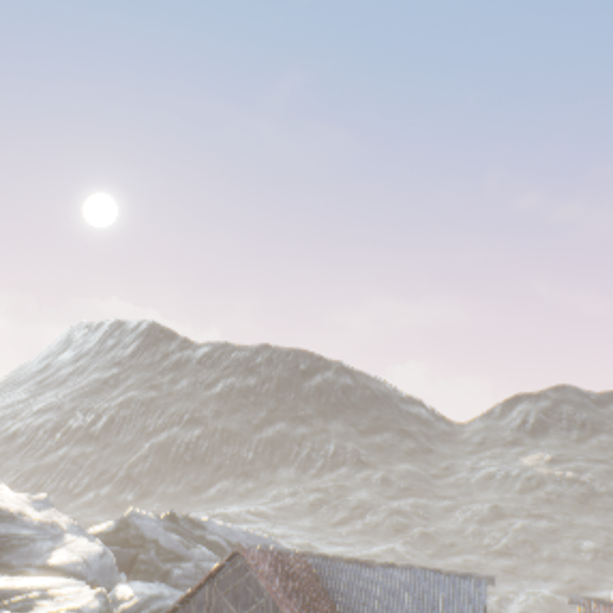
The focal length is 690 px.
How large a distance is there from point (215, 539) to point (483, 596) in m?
21.0

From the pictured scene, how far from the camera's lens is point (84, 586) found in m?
33.1

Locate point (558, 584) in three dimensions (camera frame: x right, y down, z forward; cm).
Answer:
(2422, 2808, 7939)

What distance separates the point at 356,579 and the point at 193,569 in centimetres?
1508

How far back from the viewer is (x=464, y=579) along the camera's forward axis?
30.3 meters

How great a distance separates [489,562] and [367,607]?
59470 millimetres

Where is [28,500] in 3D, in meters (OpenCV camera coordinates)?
(-17.27, 12.00, 40.86)

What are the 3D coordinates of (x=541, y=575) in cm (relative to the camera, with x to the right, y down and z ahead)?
(2320, 2807, 8143)

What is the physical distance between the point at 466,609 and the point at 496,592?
164 feet

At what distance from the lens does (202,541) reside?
150 ft

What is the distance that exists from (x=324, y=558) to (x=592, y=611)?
10135 millimetres

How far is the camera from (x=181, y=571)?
4166 cm

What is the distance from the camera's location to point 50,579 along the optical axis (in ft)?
106

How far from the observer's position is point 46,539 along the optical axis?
37050 mm

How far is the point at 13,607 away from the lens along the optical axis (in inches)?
1092

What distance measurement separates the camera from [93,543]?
38.6 meters

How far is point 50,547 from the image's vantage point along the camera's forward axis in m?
36.3
